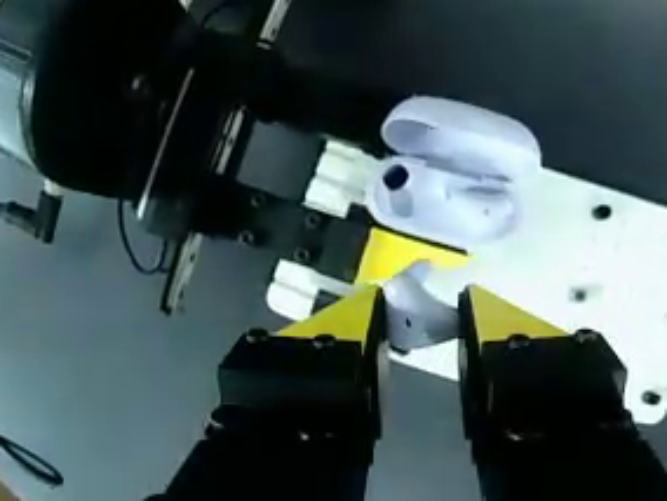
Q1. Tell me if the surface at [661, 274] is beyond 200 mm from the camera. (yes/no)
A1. Yes.

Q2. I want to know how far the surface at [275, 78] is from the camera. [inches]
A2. 6.5 in.

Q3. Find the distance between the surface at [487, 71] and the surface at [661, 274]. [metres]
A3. 0.200 m.

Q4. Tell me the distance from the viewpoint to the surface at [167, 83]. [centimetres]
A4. 15.4 cm.

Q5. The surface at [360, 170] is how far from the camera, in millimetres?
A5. 342 mm.

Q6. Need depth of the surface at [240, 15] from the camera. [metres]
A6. 0.378 m.

